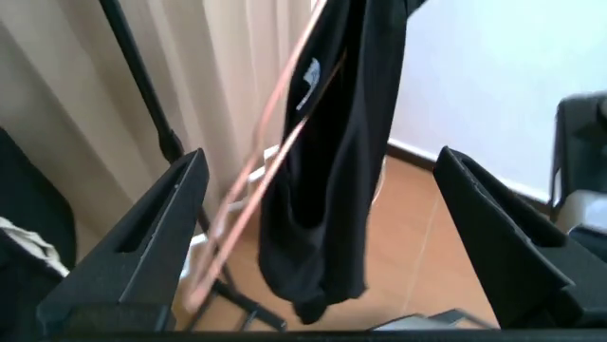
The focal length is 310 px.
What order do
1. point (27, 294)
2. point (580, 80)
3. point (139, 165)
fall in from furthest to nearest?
point (580, 80)
point (139, 165)
point (27, 294)

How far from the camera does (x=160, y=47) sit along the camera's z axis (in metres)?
0.698

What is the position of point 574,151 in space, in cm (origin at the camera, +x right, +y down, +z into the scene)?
(35.2, -2.5, 38.8)

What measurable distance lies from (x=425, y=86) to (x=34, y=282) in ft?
4.460

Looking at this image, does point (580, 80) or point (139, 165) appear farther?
point (580, 80)

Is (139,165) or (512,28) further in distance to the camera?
(512,28)

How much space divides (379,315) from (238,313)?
50.5 cm

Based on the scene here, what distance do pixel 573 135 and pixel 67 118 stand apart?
2.680 feet

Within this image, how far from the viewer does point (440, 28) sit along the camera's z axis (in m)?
1.128

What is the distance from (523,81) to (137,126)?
1.249 meters

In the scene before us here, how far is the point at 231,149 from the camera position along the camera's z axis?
1059mm

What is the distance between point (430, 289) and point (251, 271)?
68.0 centimetres

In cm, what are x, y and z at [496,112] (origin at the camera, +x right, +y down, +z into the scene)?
(76.9, -23.0, 118.8)

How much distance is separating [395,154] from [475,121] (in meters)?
0.410

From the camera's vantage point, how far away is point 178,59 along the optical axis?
0.748 metres

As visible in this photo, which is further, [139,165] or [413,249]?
[413,249]

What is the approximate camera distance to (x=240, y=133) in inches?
41.97

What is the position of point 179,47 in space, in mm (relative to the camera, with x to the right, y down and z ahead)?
(-294, -301, 737)

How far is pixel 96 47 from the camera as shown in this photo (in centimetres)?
58.0

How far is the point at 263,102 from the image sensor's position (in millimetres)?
1100

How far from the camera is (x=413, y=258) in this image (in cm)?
121.9

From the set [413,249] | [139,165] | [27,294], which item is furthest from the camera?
[413,249]

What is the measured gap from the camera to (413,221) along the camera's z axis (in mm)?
1336
